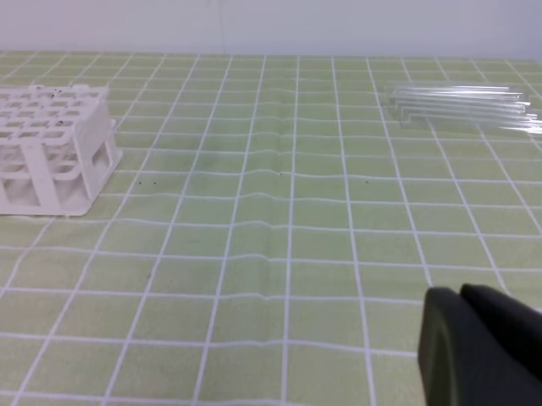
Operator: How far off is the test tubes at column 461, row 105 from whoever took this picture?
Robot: about 58.7 centimeters
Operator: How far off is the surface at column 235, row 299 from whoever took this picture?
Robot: about 32.7 centimeters
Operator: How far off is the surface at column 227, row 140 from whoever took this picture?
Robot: about 51.4 centimeters
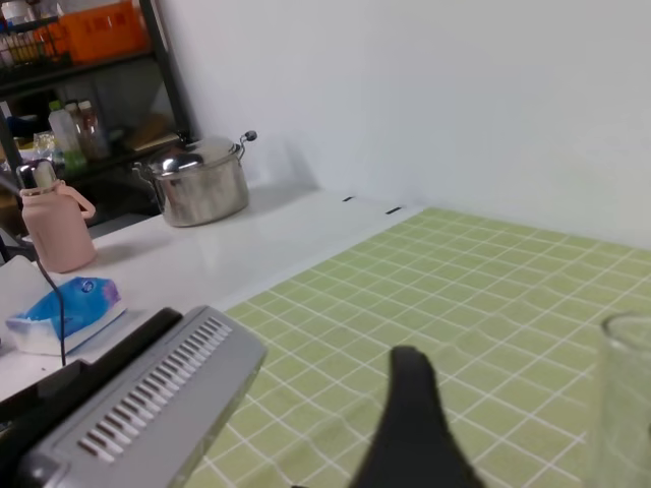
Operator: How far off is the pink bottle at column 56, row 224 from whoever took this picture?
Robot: about 120.1 centimeters
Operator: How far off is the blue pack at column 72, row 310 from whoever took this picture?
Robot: about 91.5 centimeters
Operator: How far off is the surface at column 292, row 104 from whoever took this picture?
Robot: about 138.4 centimeters
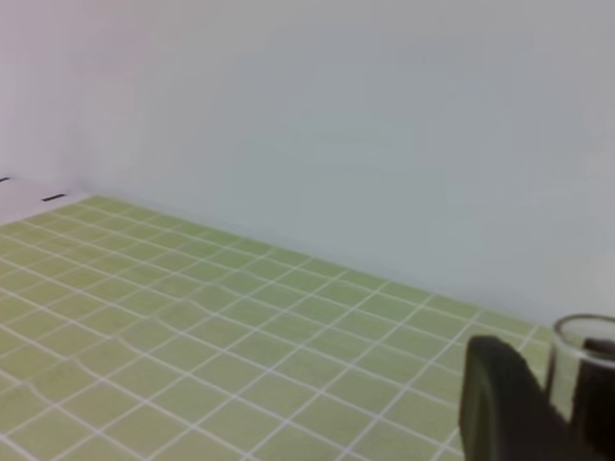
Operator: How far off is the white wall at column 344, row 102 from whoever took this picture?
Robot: about 60.2 centimeters
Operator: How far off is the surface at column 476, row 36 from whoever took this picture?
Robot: about 51.0 centimeters
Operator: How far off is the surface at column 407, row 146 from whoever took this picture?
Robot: about 57.5 centimeters
